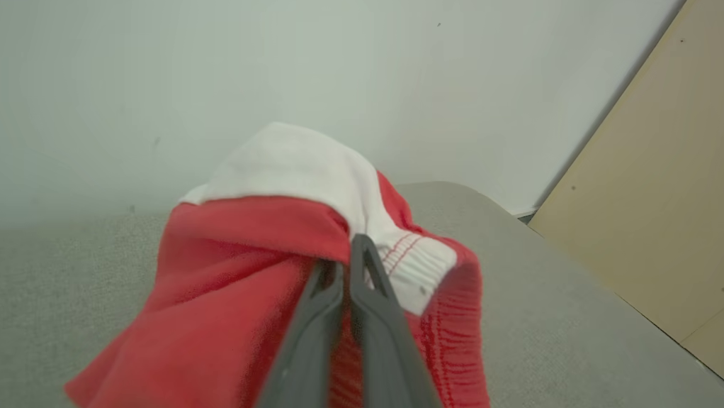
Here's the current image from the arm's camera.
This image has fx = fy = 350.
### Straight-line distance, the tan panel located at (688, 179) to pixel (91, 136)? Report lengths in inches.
47.1 in

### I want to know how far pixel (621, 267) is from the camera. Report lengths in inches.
39.1 in

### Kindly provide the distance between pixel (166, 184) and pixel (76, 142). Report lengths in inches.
4.2 in

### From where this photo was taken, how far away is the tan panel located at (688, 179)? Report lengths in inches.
33.9 in

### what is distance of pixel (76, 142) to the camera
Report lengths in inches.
13.7 in

